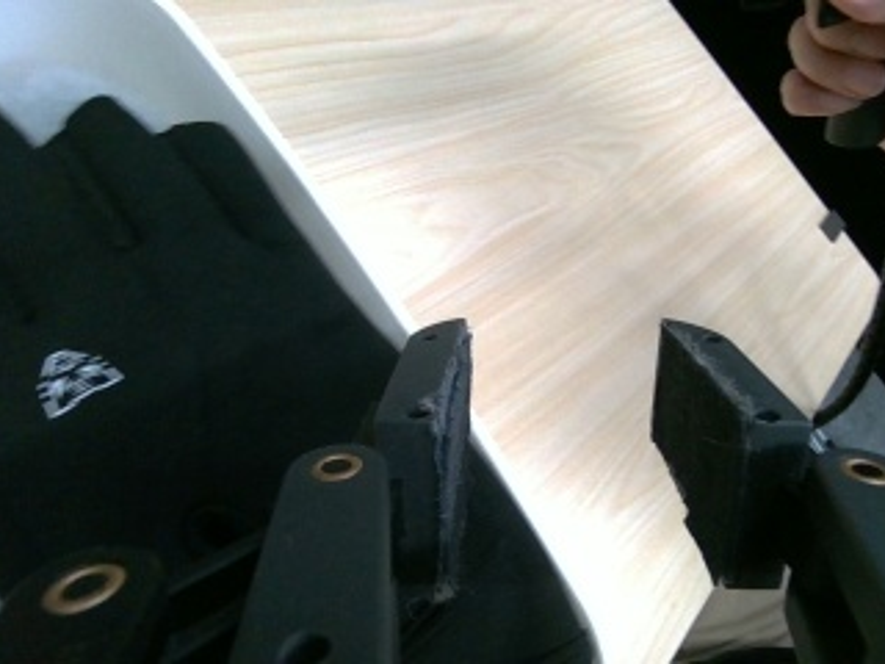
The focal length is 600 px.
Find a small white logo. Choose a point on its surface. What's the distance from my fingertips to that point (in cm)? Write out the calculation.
Where the fingertips would meet: at (563, 371), depth: about 11.4 cm
Small white logo: at (76, 380), depth: about 13.0 cm
Ahead = object depth - fingertip depth = 13.0 - 11.4 = 1.6 cm
Right of the fingertips: about -10.5 cm
Down from the fingertips: about 0.3 cm
Straight-line distance = sqrt(ahead^2 + right^2 + down^2) = sqrt(1.6^2 + (-10.5)^2 + 0.3^2) = 10.6 cm
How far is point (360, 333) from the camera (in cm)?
15.9
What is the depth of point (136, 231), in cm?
14.7
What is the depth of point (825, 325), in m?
0.494
